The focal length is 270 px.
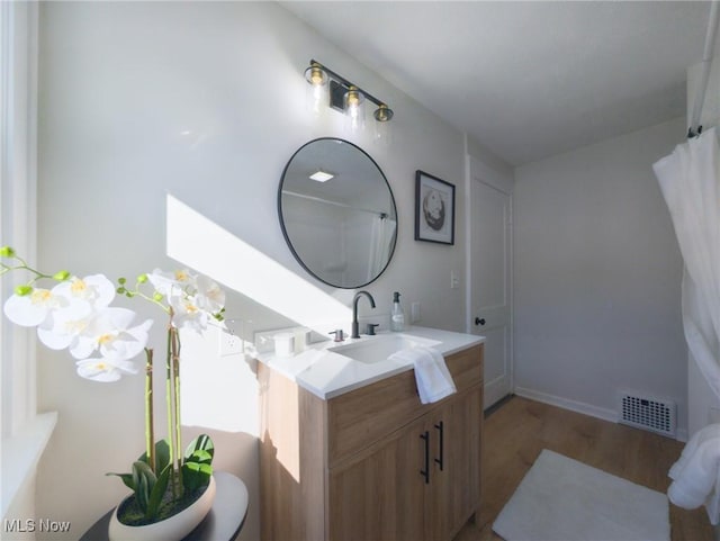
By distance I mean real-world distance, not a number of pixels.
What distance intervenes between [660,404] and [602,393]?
0.34 metres

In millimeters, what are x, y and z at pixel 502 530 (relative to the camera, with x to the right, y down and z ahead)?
(696, 1271, 1340)

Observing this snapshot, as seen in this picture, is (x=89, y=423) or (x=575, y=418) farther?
(x=575, y=418)

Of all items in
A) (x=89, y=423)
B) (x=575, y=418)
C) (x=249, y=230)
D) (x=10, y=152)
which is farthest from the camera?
(x=575, y=418)

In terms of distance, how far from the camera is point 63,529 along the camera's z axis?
742 millimetres

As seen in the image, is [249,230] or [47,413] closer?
[47,413]

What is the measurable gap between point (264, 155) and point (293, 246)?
1.29 ft

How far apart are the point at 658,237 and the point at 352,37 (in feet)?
8.55

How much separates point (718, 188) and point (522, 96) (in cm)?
109

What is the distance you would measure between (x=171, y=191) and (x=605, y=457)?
291cm

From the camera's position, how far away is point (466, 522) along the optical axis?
136 centimetres

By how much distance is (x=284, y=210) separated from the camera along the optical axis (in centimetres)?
118

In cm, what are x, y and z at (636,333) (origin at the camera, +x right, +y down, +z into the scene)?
(221, 50, 220)

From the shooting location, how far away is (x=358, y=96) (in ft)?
4.38

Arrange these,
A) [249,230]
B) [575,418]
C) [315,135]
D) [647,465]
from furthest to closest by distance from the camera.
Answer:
1. [575,418]
2. [647,465]
3. [315,135]
4. [249,230]

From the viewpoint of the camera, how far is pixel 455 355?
119 cm

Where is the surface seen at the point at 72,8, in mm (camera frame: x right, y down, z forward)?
(-830, -757, 791)

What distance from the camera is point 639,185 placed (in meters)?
2.18

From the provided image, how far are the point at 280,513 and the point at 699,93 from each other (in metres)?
2.67

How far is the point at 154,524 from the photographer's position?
59 centimetres

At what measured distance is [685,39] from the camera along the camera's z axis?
136cm

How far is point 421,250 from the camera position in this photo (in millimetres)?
1829

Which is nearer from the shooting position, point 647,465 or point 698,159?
point 698,159
